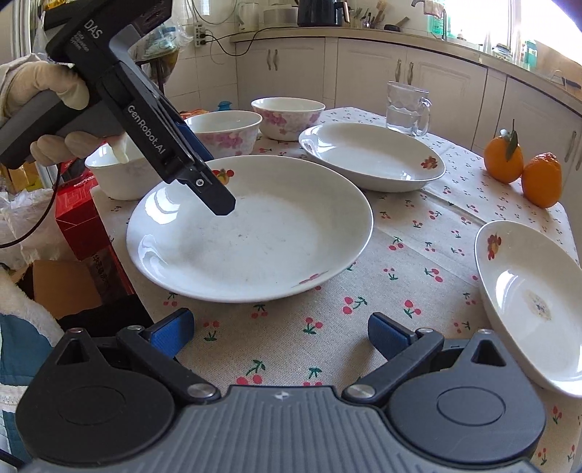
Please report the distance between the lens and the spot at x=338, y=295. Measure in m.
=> About 0.173m
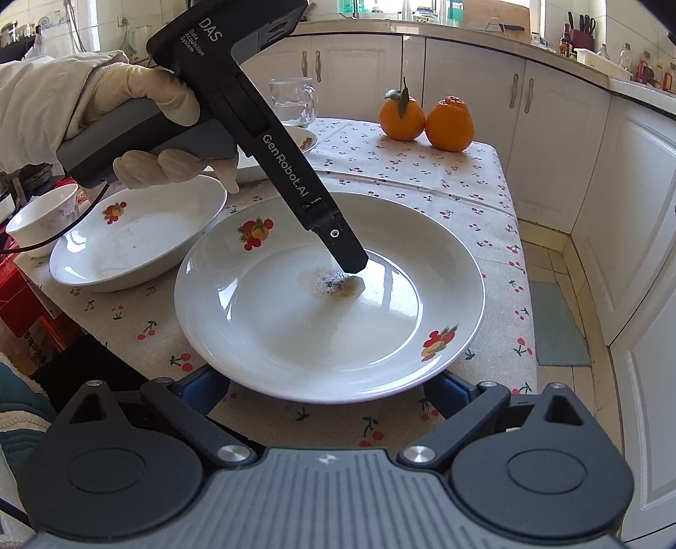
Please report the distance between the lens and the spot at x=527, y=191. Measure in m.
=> About 1.064m
